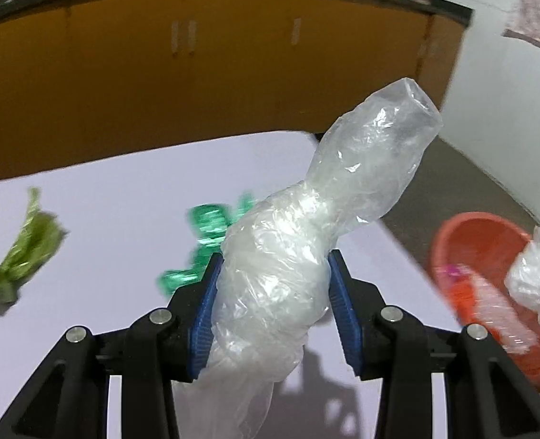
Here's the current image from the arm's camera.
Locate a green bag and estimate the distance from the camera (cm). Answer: (211, 228), 24.7 centimeters
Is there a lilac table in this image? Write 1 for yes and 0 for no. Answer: 1
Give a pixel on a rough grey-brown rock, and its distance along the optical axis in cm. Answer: not found
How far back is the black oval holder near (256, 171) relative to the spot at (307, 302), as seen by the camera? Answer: black oval holder not found
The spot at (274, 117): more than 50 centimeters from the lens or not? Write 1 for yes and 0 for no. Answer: 1
